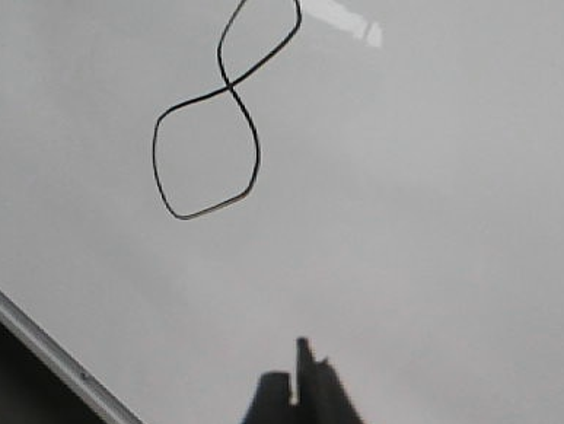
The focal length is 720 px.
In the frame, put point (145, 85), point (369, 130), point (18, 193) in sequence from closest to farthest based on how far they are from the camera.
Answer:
1. point (369, 130)
2. point (145, 85)
3. point (18, 193)

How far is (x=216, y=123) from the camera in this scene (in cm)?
43.8

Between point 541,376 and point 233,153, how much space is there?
210mm

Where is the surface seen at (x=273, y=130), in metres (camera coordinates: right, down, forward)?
(-0.005, -0.047, 0.417)

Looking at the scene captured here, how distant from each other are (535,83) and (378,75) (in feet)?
0.269

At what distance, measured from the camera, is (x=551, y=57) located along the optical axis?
33.8 centimetres

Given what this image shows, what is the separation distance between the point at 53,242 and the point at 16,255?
4.0 cm

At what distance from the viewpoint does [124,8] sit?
18.78 inches

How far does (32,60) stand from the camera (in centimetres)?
51.8

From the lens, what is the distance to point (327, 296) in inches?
15.52

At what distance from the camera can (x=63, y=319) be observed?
50.3 centimetres

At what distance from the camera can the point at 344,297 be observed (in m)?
0.388

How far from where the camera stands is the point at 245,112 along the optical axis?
1.400ft

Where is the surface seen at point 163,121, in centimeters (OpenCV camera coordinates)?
(-7.5, -5.7, 45.8)

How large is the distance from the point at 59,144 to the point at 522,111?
315 millimetres

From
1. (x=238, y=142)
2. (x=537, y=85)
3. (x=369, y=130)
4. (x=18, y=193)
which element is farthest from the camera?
(x=18, y=193)

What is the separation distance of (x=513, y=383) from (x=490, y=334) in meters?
0.025

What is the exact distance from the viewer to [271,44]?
0.420 m

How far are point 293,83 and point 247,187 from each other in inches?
2.60

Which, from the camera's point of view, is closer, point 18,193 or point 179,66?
point 179,66

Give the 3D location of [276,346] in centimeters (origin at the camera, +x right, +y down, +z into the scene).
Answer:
(-0.3, 7.7, 41.1)

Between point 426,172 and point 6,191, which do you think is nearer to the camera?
point 426,172
